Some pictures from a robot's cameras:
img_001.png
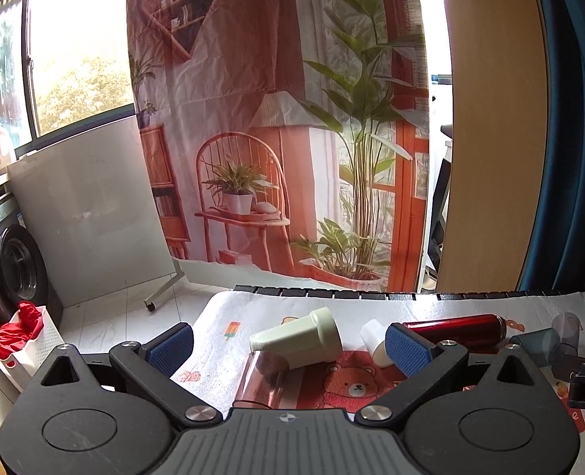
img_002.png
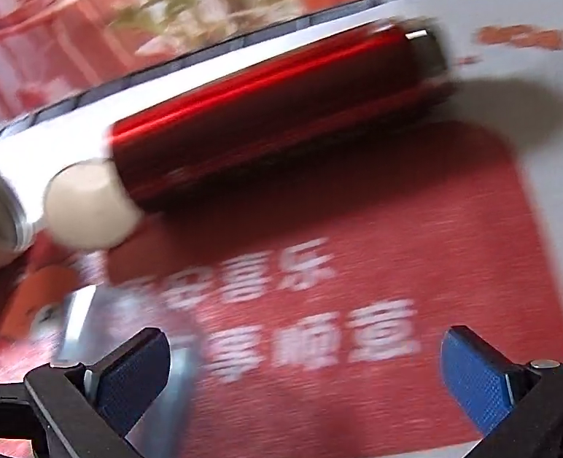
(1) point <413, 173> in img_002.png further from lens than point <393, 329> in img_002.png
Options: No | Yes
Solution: Yes
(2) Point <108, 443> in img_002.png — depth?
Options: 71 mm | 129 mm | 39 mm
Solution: 71 mm
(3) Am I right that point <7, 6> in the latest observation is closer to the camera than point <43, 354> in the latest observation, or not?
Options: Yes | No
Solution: No
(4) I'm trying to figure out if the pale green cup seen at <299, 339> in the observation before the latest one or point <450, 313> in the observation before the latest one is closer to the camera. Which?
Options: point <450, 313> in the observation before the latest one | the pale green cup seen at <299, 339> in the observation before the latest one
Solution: the pale green cup seen at <299, 339> in the observation before the latest one
